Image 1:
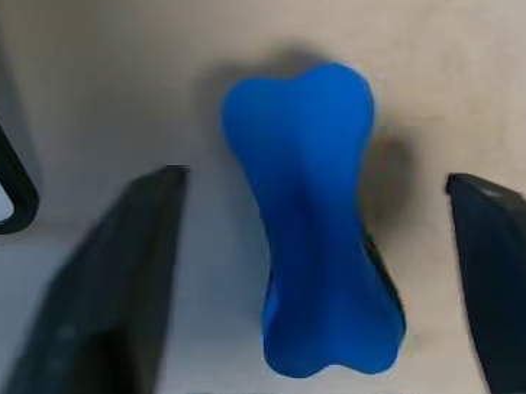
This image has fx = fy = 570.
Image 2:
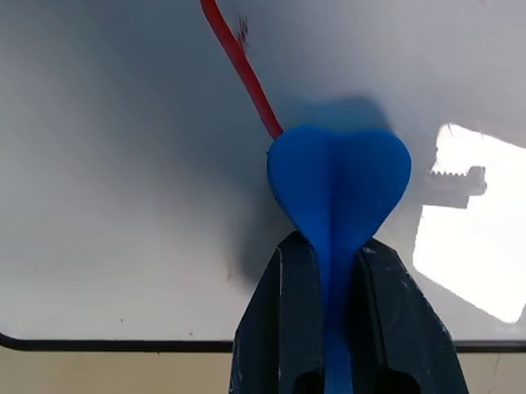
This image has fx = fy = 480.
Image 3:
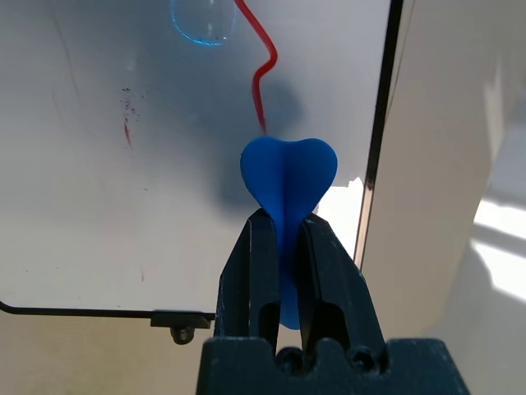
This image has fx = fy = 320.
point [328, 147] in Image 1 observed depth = 4.6 inches.
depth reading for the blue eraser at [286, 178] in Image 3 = 4.4 inches.
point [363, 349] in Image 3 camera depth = 2.6 inches.
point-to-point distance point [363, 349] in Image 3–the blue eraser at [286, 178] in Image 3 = 2.4 inches.
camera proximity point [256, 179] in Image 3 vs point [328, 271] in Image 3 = Point [328, 271] in Image 3.
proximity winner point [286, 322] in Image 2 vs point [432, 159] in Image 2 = Point [286, 322] in Image 2.
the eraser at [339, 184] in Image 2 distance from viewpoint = 4.4 inches.
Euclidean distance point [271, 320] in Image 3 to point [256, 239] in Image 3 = 1.0 inches.
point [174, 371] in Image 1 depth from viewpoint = 6.3 inches.
